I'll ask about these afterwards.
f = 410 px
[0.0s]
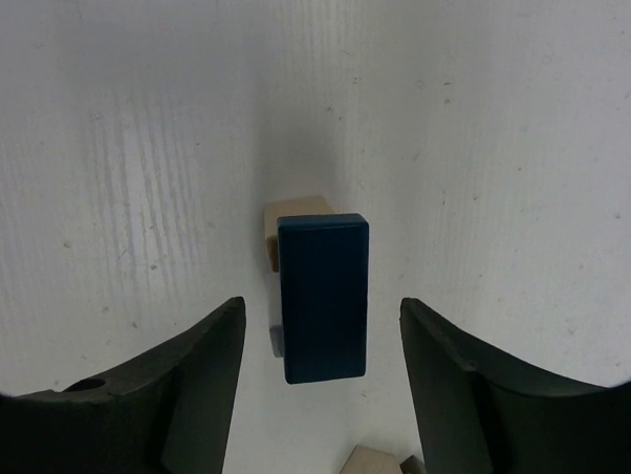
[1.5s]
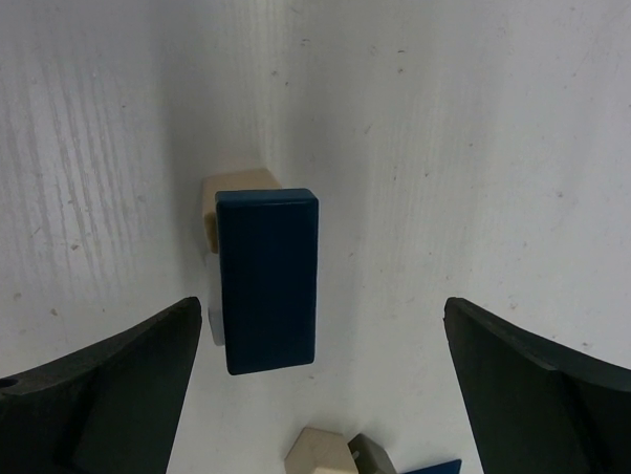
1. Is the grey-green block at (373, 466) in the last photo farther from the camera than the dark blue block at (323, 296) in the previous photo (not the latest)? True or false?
True
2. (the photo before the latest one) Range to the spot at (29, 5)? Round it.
7 inches
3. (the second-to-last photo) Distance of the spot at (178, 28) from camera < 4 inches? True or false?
False
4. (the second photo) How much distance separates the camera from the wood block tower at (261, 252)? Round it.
5 inches
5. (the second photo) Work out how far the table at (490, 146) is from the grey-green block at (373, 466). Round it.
8 inches
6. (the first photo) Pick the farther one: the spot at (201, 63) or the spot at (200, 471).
The spot at (201, 63)
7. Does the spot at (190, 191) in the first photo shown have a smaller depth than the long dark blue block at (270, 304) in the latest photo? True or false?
False
